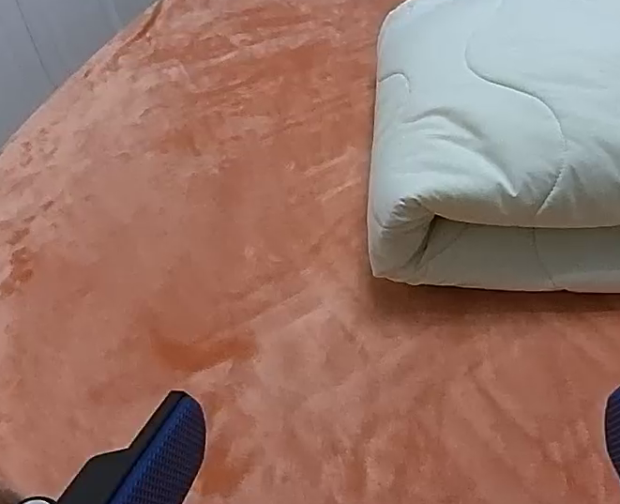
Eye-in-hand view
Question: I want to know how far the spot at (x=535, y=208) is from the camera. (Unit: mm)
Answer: about 262 mm

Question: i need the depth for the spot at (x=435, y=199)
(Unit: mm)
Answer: about 271 mm

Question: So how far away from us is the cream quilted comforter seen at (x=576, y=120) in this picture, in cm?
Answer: about 25.9 cm

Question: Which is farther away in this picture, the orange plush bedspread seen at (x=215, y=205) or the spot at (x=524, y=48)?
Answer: the orange plush bedspread seen at (x=215, y=205)

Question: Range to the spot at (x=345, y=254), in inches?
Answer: about 14.2 in

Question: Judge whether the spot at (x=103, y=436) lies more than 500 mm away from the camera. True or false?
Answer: false

